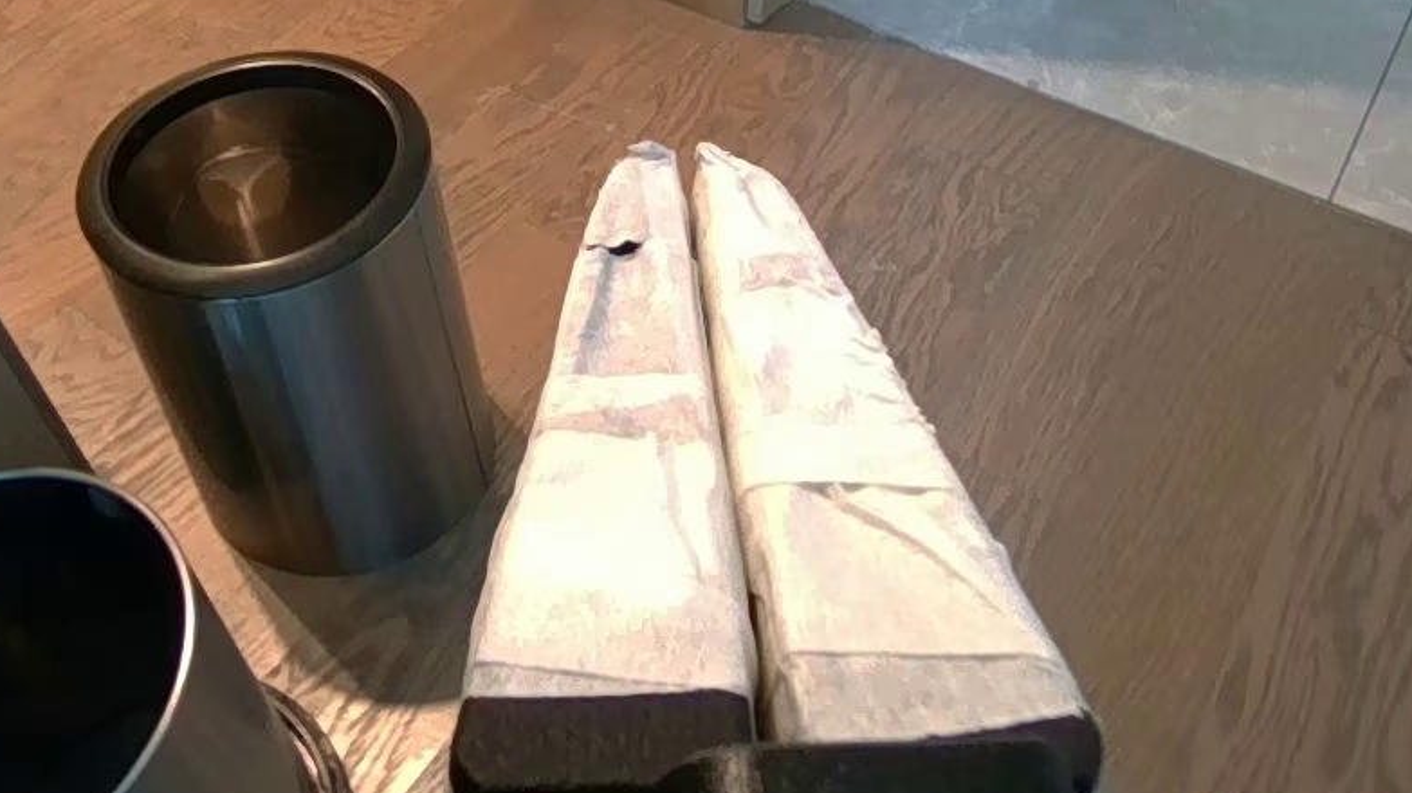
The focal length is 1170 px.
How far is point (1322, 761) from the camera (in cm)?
75.2
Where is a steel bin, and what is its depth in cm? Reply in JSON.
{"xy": [273, 300], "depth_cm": 64.0}
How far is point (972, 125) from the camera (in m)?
1.163
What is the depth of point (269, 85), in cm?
76.0
